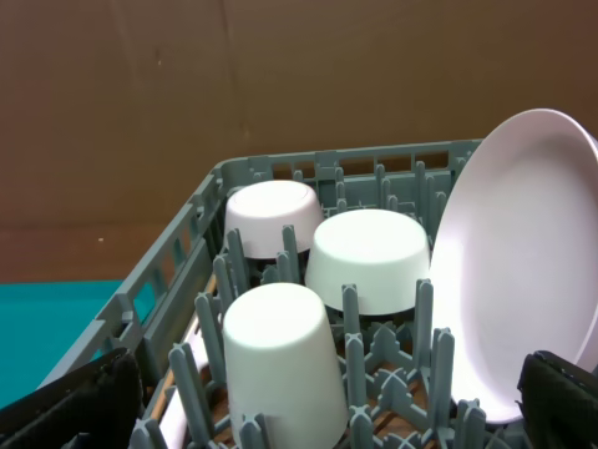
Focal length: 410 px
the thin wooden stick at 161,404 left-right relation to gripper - Left
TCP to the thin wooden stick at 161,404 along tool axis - 0.142 m
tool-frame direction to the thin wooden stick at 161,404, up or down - Down
